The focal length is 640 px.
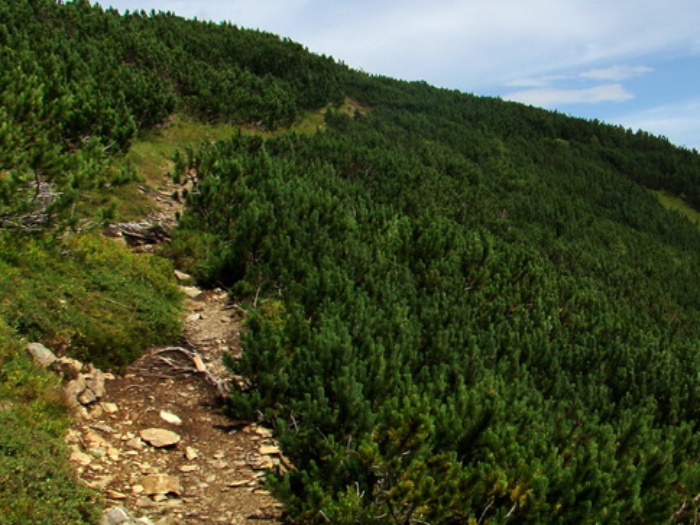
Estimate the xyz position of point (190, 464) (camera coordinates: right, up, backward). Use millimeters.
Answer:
(-1383, -1820, -5990)

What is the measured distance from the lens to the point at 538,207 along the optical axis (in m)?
24.5

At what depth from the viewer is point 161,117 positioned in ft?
51.5

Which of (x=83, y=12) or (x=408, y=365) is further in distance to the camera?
(x=83, y=12)

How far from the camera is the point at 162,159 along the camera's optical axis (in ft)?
46.6

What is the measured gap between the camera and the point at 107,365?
707 centimetres

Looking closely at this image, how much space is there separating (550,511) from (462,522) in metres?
0.85

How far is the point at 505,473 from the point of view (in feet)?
17.8

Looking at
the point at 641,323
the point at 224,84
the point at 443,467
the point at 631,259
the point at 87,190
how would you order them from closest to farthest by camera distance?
the point at 443,467 < the point at 87,190 < the point at 641,323 < the point at 224,84 < the point at 631,259

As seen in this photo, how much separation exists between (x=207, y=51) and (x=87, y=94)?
12.0m

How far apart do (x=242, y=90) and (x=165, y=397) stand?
14.6m

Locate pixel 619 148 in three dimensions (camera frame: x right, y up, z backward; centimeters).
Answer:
(2081, 888, -4649)

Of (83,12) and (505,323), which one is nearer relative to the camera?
(505,323)

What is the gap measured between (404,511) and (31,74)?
1010 centimetres

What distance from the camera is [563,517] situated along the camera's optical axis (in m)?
5.47

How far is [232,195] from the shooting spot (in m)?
11.6

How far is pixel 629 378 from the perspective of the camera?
11180mm

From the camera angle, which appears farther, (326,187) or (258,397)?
(326,187)

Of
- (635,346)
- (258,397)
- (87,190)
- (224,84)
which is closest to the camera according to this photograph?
(258,397)

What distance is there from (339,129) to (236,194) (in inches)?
472

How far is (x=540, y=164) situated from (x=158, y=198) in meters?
26.4

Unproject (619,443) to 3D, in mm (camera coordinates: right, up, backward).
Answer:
(3505, -2356, -7731)

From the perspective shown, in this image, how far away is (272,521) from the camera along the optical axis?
5459 millimetres
